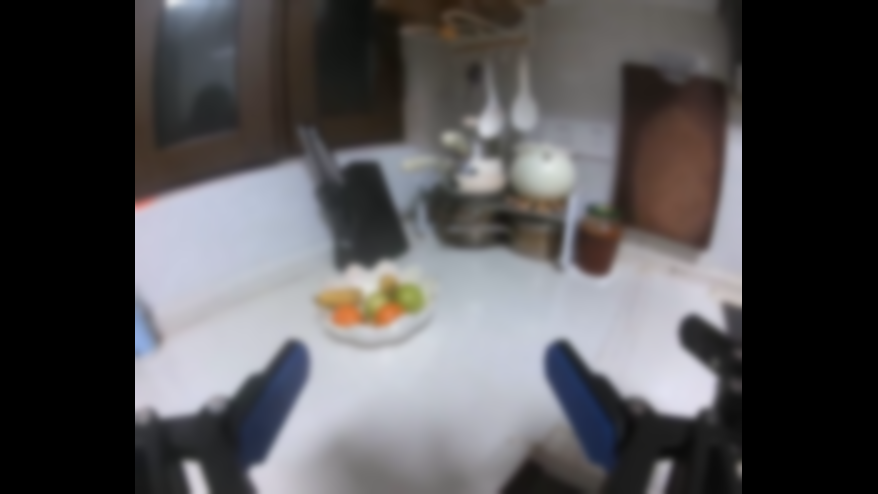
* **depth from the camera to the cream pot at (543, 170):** 24.3 inches
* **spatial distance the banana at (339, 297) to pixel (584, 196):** 24.2 inches
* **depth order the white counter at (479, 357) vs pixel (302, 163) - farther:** pixel (302, 163)
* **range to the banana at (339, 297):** 18.1 inches
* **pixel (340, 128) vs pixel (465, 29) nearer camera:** pixel (465, 29)
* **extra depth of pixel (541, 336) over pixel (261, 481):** 9.3 inches
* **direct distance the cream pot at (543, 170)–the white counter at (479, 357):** 16.7 inches
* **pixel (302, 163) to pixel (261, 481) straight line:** 22.6 inches
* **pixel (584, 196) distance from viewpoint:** 27.3 inches
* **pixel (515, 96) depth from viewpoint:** 26.6 inches
